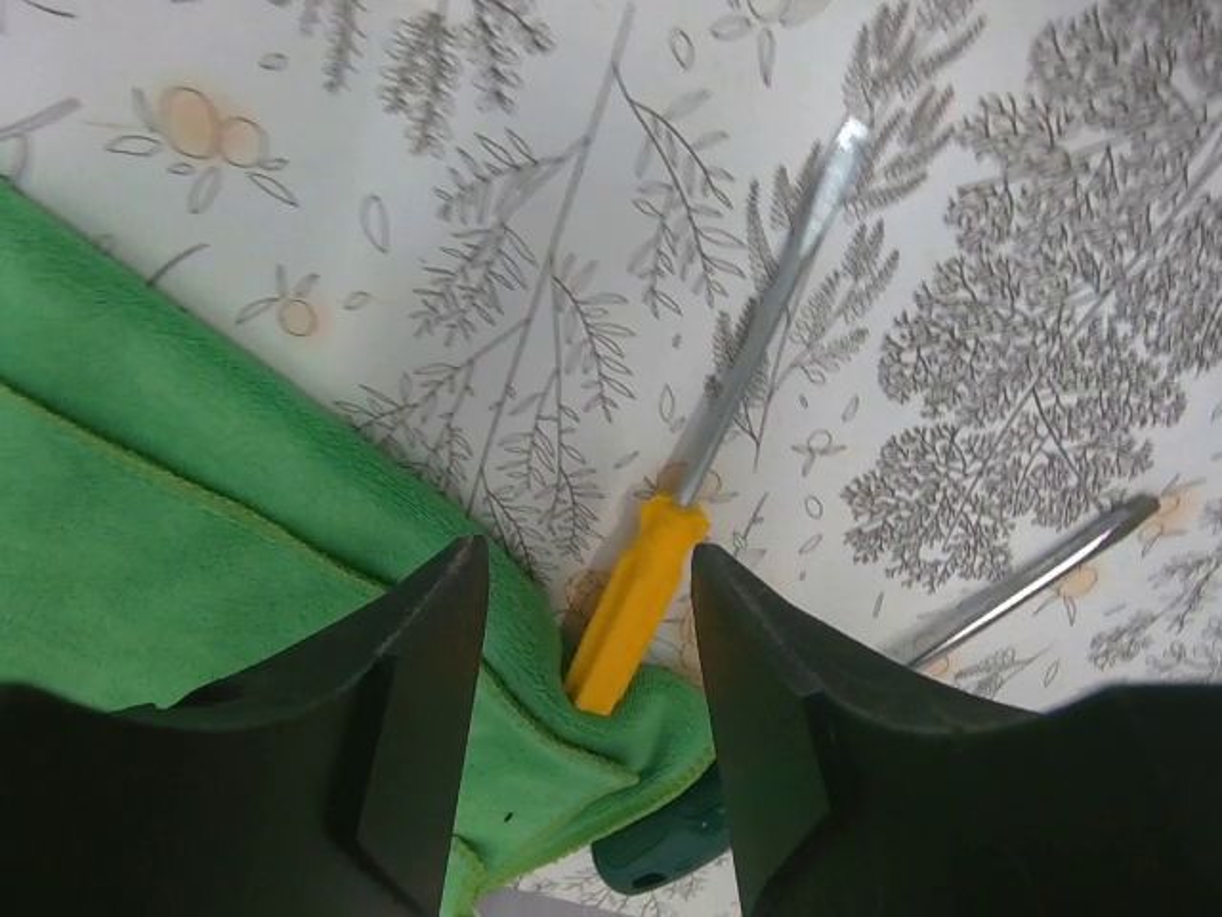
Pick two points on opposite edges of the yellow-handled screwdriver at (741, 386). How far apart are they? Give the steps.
True size ≈ 15.5 cm
Edge pixels: (579, 707), (868, 136)
Size in the image = sqrt((868 - 579)^2 + (707 - 136)^2) = 640 px
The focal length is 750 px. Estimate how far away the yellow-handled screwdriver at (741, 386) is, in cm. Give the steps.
Depth = focal length * true size / size in the image = 750 * 15.5 / 640 = 18.2 cm
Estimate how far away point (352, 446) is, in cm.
17.6
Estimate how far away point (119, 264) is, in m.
0.157
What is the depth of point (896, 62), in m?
0.140
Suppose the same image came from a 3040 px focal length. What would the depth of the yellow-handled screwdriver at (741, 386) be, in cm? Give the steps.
Depth = focal length * true size / size in the image = 3040 * 15.5 / 640 = 73.6 cm
